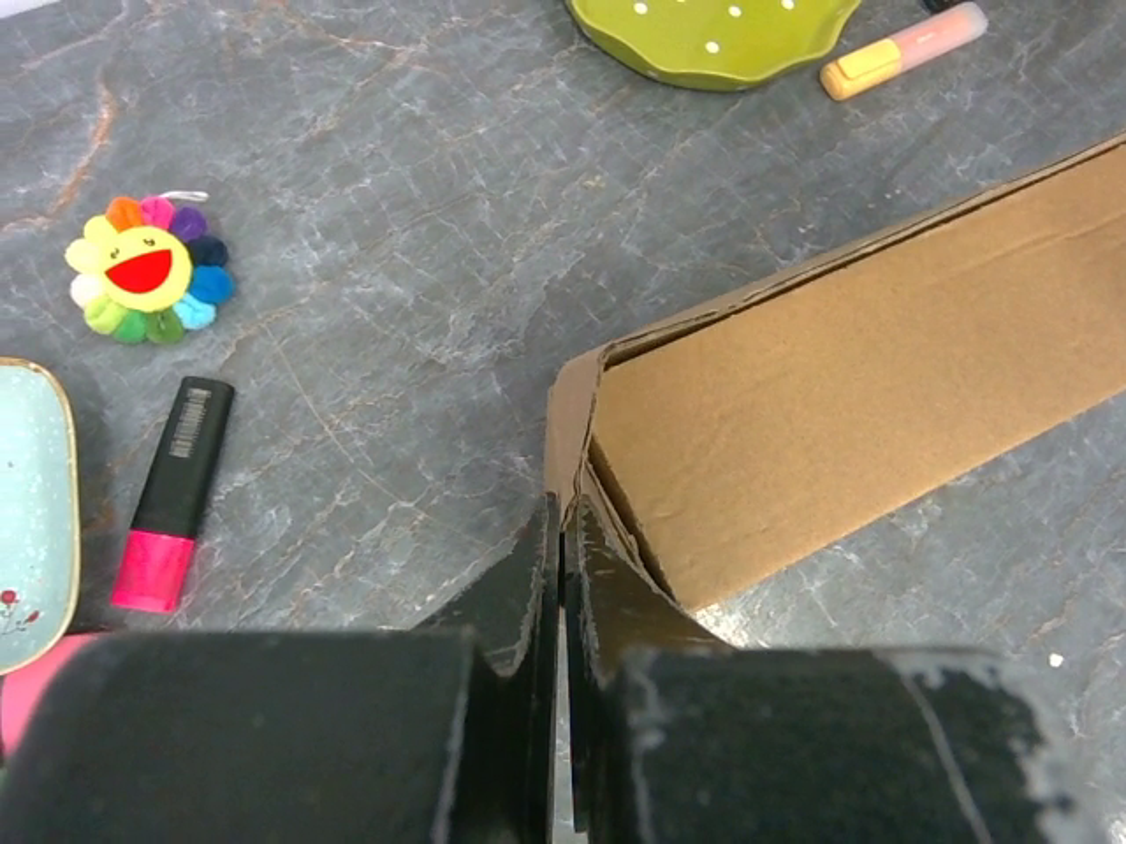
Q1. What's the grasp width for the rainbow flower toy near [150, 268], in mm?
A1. 68 mm

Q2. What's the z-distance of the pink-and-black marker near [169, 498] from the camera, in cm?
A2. 30 cm or so.

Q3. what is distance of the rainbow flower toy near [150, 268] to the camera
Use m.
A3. Approximately 0.32 m.

